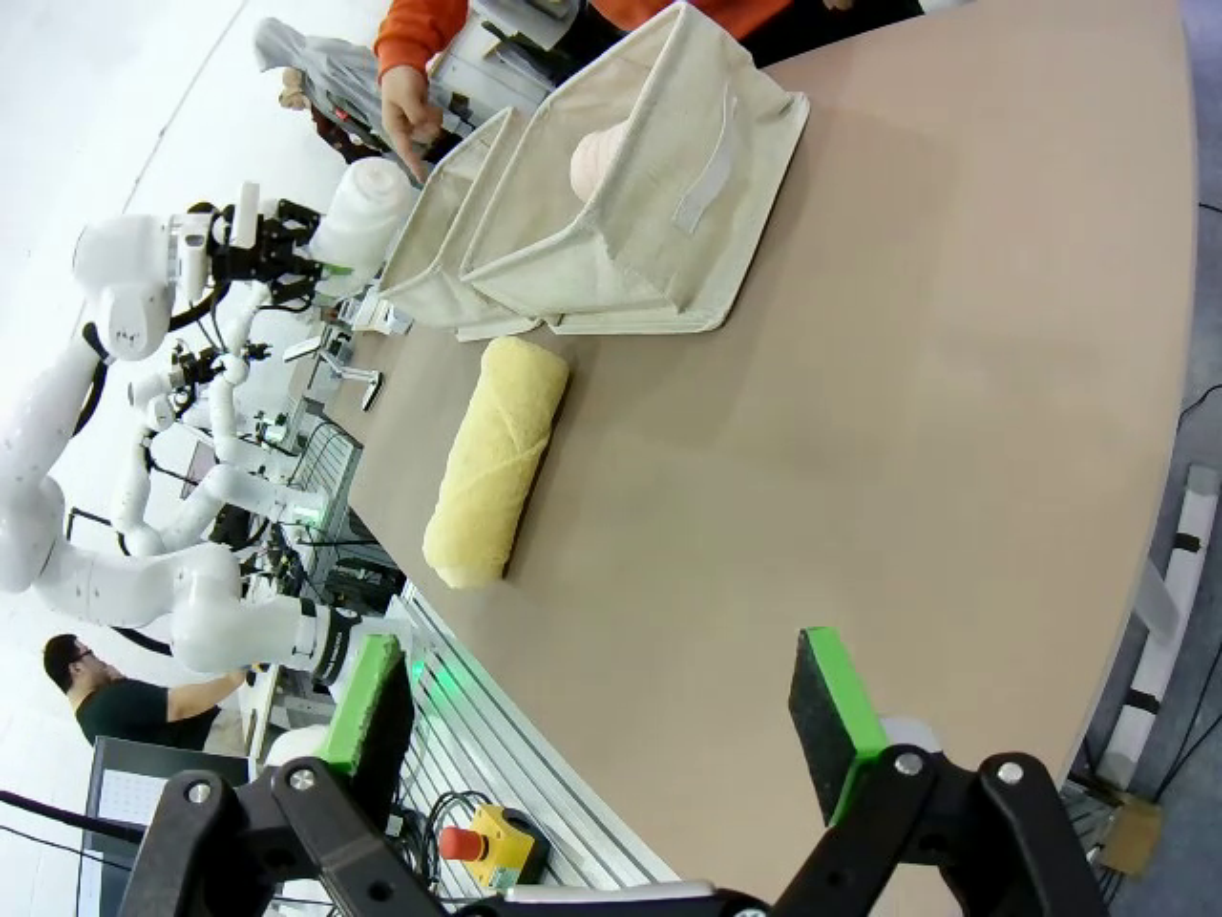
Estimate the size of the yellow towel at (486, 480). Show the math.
Real span ≈ 22.3 cm
Edges: (451, 587), (533, 344)
Span in the image = √((533 - 451)² + (587 - 344)²) = 256 px
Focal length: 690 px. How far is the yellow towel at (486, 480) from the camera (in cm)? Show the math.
Depth = focal length × real span / span in the image = 690 × 22.3 / 256 = 60.1 cm
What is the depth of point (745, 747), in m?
0.343
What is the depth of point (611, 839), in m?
0.597
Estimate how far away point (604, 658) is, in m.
0.463
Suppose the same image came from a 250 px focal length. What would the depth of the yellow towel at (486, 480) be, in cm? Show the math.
Depth = focal length × real span / span in the image = 250 × 22.3 / 256 = 21.8 cm
